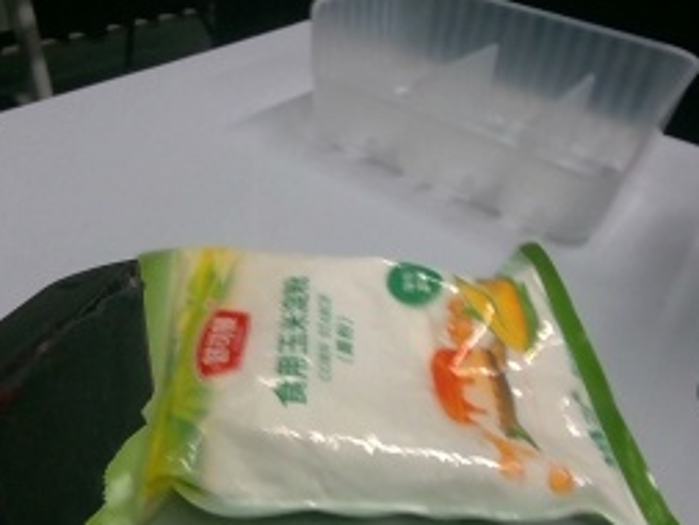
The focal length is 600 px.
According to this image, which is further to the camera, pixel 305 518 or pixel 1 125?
pixel 1 125

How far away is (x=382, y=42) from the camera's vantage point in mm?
479

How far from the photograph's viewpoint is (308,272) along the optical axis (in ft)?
0.883

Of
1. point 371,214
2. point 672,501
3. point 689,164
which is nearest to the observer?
point 672,501

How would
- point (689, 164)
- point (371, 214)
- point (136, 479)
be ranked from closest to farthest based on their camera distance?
point (136, 479) → point (371, 214) → point (689, 164)

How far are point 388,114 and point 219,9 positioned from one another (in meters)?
1.409

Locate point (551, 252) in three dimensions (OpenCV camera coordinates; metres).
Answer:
(0.122, -0.006, 0.357)

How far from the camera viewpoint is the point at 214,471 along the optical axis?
0.645ft

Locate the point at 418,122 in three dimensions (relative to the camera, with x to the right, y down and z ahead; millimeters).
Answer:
(44, -88, 379)

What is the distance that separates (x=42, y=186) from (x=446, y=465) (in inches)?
11.78

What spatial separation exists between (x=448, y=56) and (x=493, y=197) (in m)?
0.168

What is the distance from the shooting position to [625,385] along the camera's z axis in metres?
0.277

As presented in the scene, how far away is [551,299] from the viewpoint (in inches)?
10.84

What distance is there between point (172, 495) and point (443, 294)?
0.454 feet

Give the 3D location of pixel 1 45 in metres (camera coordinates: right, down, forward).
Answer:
(-1.188, -0.741, 2.087)

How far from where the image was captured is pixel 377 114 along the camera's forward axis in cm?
39.6

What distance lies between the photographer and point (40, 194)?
0.365 m

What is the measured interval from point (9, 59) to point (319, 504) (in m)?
2.383

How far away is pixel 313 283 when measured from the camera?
0.263 metres

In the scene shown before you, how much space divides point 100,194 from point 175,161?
5.8cm

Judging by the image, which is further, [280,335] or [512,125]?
[512,125]

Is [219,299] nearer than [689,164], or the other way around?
[219,299]

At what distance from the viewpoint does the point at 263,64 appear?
0.560m
